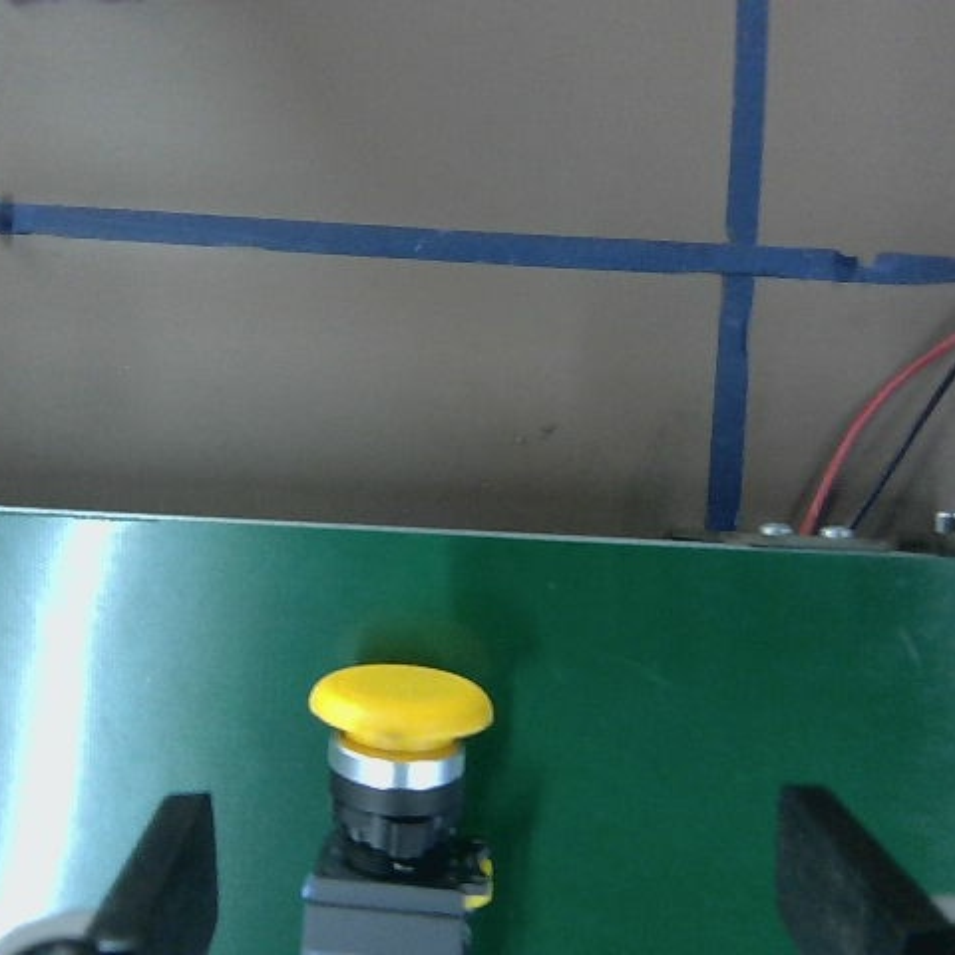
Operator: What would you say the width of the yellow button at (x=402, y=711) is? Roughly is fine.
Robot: Around 2 cm.
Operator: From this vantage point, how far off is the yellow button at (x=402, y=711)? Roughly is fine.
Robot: Around 20 cm.
